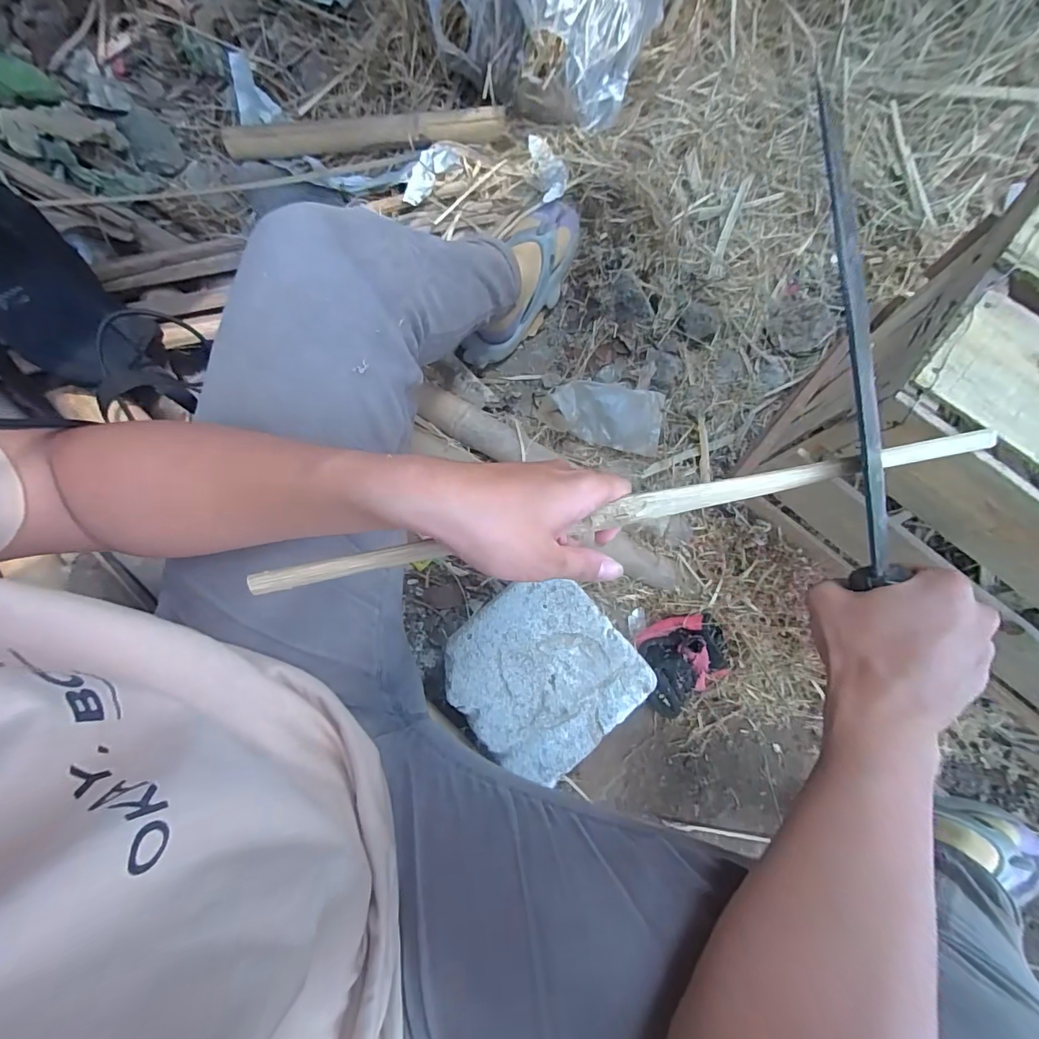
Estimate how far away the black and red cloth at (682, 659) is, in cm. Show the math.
Endpoints: (655, 621), (676, 716)
Actual size ≈ 12.4 cm
Size in pixels = sqrt((676 - 655)^2 + (716 - 621)^2) = 97 px
Focal length ≈ 460 px
Depth = focal length * actual size / size in pixels = 460 * 12.4 / 97 = 58.8 cm
